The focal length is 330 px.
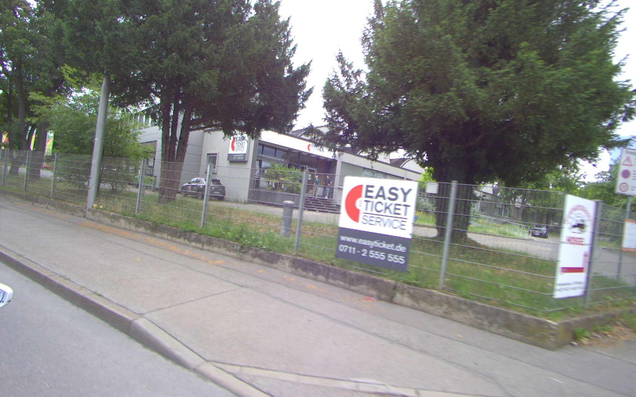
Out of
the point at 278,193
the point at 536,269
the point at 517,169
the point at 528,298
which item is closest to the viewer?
the point at 528,298

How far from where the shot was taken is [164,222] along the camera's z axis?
7629mm

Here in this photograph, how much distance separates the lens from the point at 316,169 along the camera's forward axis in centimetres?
2881

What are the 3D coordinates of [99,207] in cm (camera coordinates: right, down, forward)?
(-615, 1, 915)

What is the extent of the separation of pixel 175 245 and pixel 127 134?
10.2 metres

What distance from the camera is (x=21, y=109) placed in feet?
60.8

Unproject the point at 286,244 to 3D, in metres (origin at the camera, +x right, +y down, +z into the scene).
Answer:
(-0.64, 0.70, 6.33)

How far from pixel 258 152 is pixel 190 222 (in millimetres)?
21339

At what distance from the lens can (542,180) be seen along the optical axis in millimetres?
8804

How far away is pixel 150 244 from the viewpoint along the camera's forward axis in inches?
272

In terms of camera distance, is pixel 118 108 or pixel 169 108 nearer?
pixel 169 108

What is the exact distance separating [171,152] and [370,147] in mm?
6713

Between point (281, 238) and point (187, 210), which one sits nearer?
point (281, 238)

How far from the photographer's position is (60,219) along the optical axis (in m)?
8.94

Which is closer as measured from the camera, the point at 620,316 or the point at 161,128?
the point at 620,316

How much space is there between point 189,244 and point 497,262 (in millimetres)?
6656

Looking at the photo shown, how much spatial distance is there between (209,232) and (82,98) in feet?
26.6

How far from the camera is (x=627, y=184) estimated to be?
23.9 feet

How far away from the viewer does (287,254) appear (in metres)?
5.84

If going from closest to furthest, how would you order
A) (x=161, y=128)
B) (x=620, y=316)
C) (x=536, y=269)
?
(x=620, y=316), (x=536, y=269), (x=161, y=128)

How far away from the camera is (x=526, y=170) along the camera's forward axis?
9.10 metres

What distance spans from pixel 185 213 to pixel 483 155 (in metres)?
7.81

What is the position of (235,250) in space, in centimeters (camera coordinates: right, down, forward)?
(-161, 79, 626)
